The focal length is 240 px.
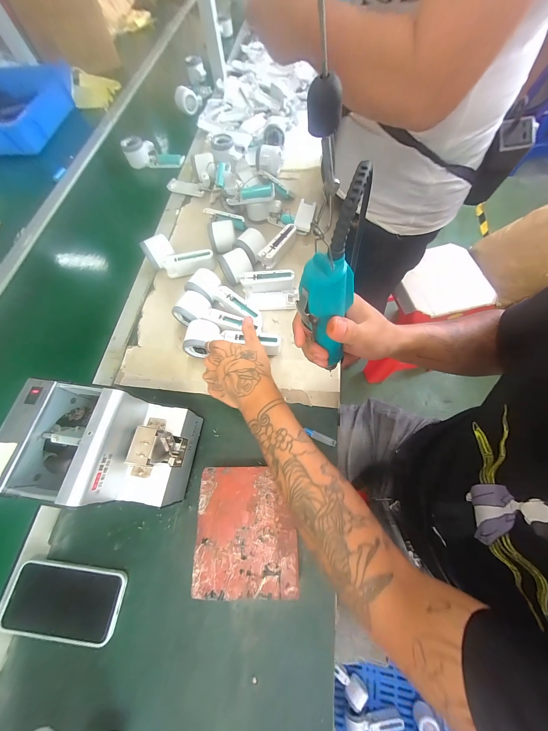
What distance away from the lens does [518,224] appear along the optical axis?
3.620ft

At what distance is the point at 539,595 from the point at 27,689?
54.2 centimetres

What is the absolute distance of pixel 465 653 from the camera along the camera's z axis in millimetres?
161

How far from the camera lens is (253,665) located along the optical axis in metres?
0.29

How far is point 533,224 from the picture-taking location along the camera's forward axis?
103.1 cm

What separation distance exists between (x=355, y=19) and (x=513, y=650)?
599mm

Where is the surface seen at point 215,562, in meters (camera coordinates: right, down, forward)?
(-0.073, 0.244, 0.303)

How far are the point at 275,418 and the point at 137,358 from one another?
0.32 m

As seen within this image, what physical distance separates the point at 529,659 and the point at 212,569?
0.937 ft

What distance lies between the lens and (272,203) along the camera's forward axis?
0.56 metres

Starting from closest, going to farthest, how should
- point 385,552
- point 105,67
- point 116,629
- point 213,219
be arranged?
point 385,552, point 116,629, point 213,219, point 105,67

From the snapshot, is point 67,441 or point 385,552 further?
point 67,441

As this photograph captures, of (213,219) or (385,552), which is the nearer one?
(385,552)

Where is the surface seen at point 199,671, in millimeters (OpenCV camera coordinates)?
(-89, 363, 289)

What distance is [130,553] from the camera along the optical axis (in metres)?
0.34

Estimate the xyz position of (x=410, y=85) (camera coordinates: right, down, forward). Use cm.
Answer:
(15.8, -32.4, 28.2)

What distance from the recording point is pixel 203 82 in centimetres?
85.2

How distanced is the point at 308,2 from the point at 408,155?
0.804 feet

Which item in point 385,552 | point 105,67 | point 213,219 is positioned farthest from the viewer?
point 105,67

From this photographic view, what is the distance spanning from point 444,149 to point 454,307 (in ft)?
1.67

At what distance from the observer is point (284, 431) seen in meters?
0.29

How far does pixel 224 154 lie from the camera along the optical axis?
0.64 metres

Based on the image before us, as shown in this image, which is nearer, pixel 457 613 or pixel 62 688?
pixel 457 613
